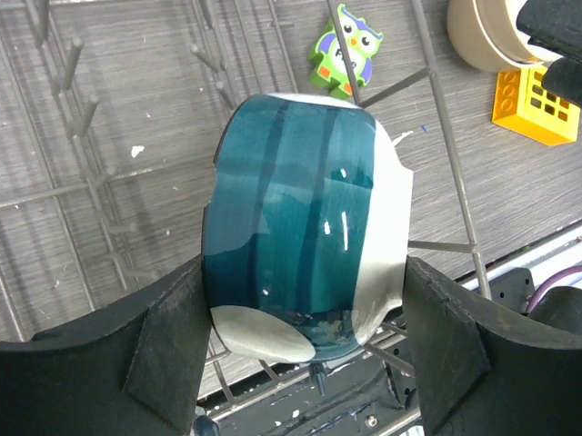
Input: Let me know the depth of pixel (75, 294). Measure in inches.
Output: Its depth is about 10.8 in.
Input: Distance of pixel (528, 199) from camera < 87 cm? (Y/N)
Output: Y
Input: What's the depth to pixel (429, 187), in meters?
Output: Looks like 0.381 m.
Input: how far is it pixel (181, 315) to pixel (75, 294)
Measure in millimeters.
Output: It comes to 201 mm.
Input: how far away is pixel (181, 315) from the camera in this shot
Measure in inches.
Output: That's 4.4 in.
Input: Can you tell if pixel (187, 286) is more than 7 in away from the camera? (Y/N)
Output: N
